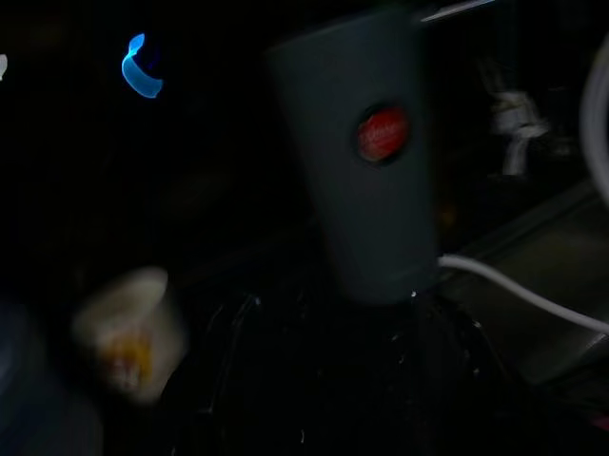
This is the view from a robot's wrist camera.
What's the distance from my viewpoint to the grey canister located at (371, 162), in centimeters? Just the number. -> 30.2
Is point (284, 71) more distant from the camera than 50 cm? -> no
In three-dimensional space, how far apart are point (424, 174) and the grey canister located at (371, 162), in centimeters? Just the number. -> 5.8
Point (424, 174) — depth, in centimeters? Just the number. -> 33.1
Find the depth of point (163, 294). Use centimeters. Just the number. -> 33.6
Distance of point (406, 226) from the lens, in centimeters? Just the number. -> 34.1
Of the two, point (77, 422) and point (481, 267), which is closest to the camera? -> point (77, 422)
Find the distance between point (49, 424) and the camera. Use centimeters. Just the number. -> 27.8
